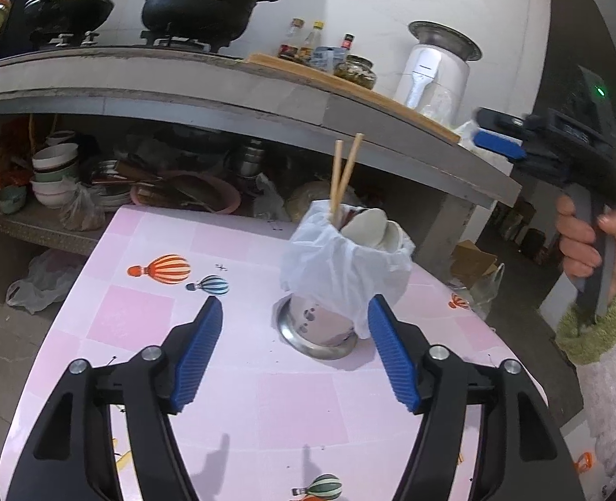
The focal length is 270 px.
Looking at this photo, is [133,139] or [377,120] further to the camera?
[133,139]

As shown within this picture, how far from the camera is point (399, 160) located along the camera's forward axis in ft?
1.606

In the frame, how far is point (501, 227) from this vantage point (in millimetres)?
3684

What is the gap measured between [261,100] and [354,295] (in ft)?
0.970

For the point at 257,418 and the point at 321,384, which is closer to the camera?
the point at 257,418

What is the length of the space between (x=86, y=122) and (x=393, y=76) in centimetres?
120.2

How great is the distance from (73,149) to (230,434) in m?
0.754

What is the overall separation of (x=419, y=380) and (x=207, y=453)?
0.222 metres

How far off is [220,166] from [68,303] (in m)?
0.680

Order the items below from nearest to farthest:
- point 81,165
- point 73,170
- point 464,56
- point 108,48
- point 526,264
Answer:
1. point 108,48
2. point 73,170
3. point 81,165
4. point 464,56
5. point 526,264

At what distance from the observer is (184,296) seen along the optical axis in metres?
0.334

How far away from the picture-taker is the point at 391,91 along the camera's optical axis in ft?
2.880

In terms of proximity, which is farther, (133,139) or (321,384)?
(133,139)

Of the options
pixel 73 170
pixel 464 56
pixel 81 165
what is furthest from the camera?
pixel 464 56

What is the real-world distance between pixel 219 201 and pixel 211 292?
34.8 centimetres

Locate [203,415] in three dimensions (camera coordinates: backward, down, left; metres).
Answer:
(-0.217, 0.164, 0.099)

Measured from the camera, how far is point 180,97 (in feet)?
1.033

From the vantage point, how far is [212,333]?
0.333ft

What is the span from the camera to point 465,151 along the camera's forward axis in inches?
18.47

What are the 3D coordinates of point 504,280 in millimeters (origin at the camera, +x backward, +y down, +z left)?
(-2258, 345, -2035)

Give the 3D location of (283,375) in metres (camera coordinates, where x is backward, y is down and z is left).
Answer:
(-0.291, 0.146, 0.027)

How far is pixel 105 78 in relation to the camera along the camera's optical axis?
258mm

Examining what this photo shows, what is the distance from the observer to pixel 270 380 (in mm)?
280
